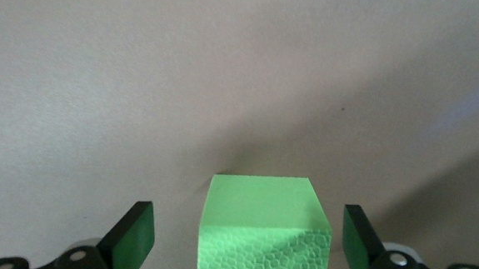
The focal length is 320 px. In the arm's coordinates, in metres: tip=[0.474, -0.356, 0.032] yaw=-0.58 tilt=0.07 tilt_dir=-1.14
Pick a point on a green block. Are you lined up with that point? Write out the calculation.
Green block: pixel (265, 238)
Going straight down, the gripper lands at: (248, 220)
Error right in the image ≈ 0.007 m
Error up in the image ≈ 0.004 m
Image right, in the arm's axes = (cos(yaw), sin(yaw)) = (cos(-0.58), sin(-0.58)) = (0.836, -0.548)
Image up, in the arm's axes = (-sin(yaw), cos(yaw)) = (0.548, 0.836)
Move = error right × image right + error up × image up = 0.007 × (0.836, -0.548) + 0.004 × (0.548, 0.836) = (0.008, 0.000) m
Goal = tip + move = (0.474, -0.356) + (0.008, 0.000) = (0.482, -0.356) m
Distance to move = √(0.008² + 0.000²) = 0.008 m
Lined up (within 0.02 m)? 0.008 < 0.02, so yes
